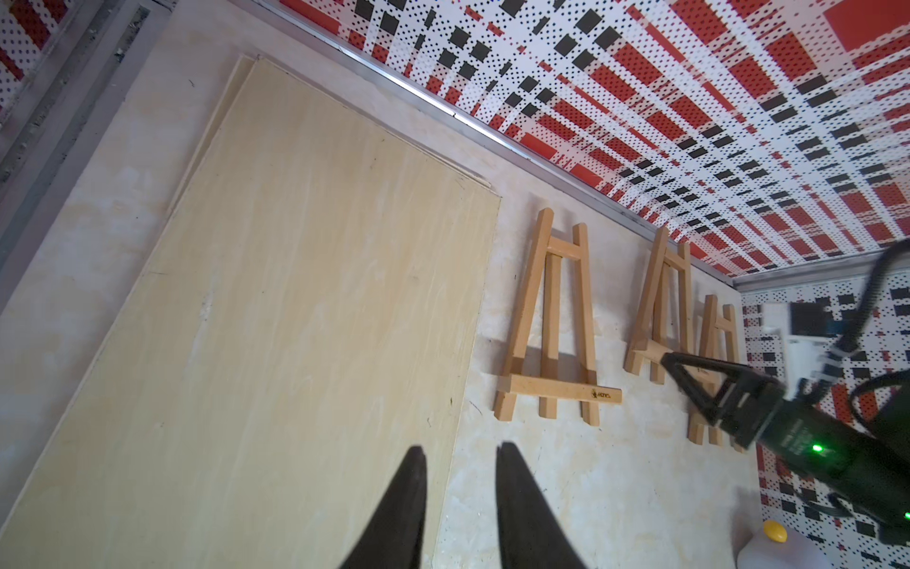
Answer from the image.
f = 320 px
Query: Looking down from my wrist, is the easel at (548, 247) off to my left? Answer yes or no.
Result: no
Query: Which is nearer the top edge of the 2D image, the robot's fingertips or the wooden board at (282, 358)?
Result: the wooden board at (282, 358)
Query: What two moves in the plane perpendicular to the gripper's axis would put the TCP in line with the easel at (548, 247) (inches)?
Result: 4.9 in to the right, then 3.0 in down
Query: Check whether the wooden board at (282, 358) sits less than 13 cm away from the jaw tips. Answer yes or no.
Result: no
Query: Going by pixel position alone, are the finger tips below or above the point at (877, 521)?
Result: above
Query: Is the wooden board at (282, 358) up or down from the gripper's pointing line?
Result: down
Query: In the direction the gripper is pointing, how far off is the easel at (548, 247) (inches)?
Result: approximately 14.2 in
